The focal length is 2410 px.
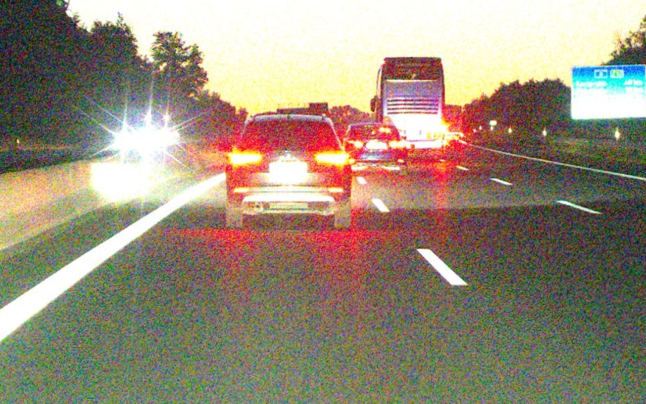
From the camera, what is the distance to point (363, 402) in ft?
44.1

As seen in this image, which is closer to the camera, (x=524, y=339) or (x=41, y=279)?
(x=524, y=339)

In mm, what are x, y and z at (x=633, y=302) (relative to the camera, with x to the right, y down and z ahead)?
(2616, 841, 20343)

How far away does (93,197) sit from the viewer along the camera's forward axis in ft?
122

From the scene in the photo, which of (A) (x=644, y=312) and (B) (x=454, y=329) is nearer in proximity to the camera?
(B) (x=454, y=329)

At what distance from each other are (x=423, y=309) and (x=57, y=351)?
4759 millimetres

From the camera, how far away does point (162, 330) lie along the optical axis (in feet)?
57.2

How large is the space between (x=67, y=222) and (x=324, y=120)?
3.77 meters

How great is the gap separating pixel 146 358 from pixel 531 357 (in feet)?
8.27

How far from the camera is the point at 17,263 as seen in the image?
25.0m

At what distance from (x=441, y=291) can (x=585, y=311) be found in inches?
102

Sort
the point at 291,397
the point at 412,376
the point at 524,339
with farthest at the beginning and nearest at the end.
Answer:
the point at 524,339, the point at 412,376, the point at 291,397

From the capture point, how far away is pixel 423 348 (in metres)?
16.4

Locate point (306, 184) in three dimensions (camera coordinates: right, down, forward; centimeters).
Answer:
(-22, -22, 3141)

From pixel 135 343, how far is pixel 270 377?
7.25ft

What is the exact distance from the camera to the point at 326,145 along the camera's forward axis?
1246 inches

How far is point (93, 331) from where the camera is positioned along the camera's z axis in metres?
17.4

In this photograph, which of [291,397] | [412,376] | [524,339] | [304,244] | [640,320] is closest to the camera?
[291,397]

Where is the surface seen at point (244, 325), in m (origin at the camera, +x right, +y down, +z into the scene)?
(-0.59, 0.92, 18.09)

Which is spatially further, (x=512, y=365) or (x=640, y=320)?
(x=640, y=320)

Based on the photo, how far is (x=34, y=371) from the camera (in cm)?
1459

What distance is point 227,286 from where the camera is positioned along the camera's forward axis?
22102mm

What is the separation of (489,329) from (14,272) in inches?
291
